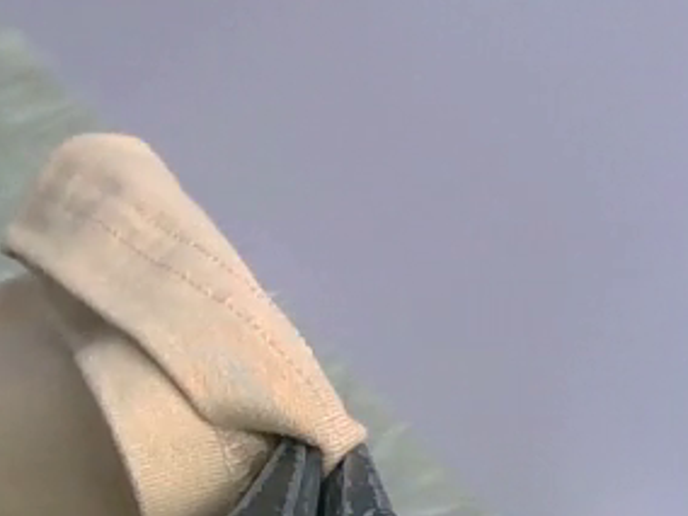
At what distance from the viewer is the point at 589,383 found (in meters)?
0.772

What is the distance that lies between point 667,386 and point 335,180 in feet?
1.038

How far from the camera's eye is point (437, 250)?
0.721 m

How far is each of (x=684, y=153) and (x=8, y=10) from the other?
18.39 inches

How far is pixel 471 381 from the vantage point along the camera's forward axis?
80.0 cm

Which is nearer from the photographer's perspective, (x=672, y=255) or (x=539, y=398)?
(x=672, y=255)

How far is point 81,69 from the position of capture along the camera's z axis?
0.689m

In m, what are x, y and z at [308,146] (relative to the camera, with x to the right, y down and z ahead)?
(-0.025, -0.078, 0.688)

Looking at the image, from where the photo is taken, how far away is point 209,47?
2.149 feet

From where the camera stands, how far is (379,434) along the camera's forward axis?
0.821 m

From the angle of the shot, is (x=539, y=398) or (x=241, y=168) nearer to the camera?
(x=241, y=168)

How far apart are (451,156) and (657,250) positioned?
16.3 cm

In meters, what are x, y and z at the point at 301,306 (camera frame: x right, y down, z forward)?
(-0.035, 0.041, 0.788)

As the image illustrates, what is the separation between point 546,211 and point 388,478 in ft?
0.912

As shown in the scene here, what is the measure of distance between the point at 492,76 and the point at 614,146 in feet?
0.308

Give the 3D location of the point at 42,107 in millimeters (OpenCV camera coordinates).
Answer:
(-208, -103, 671)

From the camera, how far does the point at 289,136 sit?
0.686m

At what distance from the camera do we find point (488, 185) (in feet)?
2.213

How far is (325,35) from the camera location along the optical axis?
2.069 feet

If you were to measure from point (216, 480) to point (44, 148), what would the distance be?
22.02 inches
